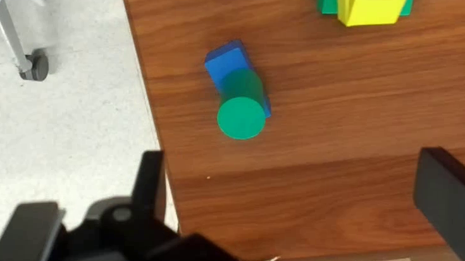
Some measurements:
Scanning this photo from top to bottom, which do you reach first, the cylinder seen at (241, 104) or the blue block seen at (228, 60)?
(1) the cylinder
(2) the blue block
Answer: 2
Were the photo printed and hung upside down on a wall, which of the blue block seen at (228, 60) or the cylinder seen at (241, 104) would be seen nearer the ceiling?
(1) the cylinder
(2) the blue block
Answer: 1
